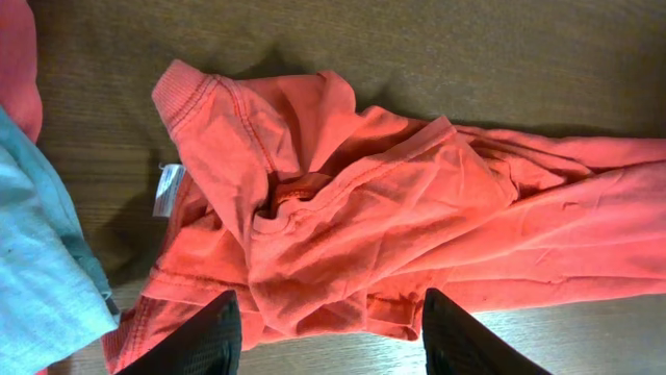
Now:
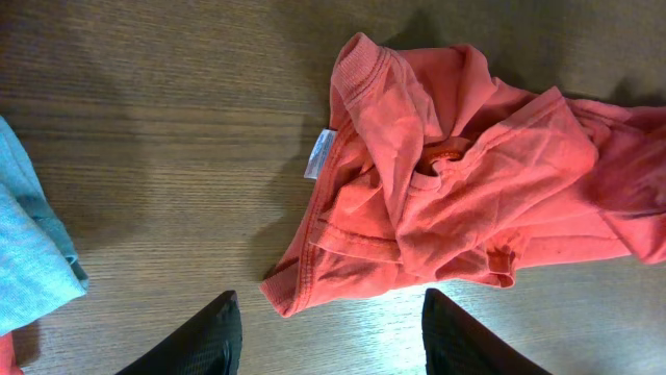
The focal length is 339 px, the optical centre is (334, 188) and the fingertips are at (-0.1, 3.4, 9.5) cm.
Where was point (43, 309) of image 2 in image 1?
[79, 344]
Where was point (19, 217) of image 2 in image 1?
[64, 258]
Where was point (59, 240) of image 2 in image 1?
[96, 277]
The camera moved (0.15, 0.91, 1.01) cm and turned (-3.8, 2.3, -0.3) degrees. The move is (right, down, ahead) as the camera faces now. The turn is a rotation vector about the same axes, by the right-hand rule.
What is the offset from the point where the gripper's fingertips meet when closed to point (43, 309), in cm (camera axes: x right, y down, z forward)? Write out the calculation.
Match in image 1: (79, 344)
Lens distortion: small
Without the rotation = (79, 344) rotated by (3.8, -2.3, 0.3) degrees = (64, 321)
Shift in x = 64 - 43 = 21 px
Pixels from centre = 64 - 334 = -270 px
Depth = (focal length * move right - pixels from centre * move ahead) / shift = (339 * 0.15 - (-270) * 1.01) / 21 = (50.85 - (-272.7)) / 21 = 323.55 / 21 = 15.4 cm
Right of the camera ~ -13.4 cm
Down from the camera ~ 5.6 cm
From the fingertips = (right, down, depth) - fingertips = (-13.4, 5.6, 15.4) - (-0.1, 3.4, 9.5) = (-13.3, 2.2, 5.9) cm
Would the fingertips close on that exact spot? no
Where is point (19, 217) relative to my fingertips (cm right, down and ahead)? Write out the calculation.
Match in image 1: (64, 258)
Lens distortion: small
Without the rotation = (64, 258) rotated by (3.8, -2.3, 0.3) degrees = (44, 235)
Shift in x = 44 - 19 = 25 px
Pixels from centre = 44 - 334 = -290 px
Depth = (focal length * move right - pixels from centre * move ahead) / shift = (339 * 0.15 - (-290) * 1.01) / 25 = (50.85 - (-292.9)) / 25 = 343.75 / 25 = 13.8 cm
Right of the camera ~ -13.0 cm
Down from the camera ~ 1.2 cm
From the fingertips = (right, down, depth) - fingertips = (-13.0, 1.2, 13.8) - (-0.1, 3.4, 9.5) = (-12.9, -2.2, 4.3) cm
Would the fingertips close on that exact spot? no
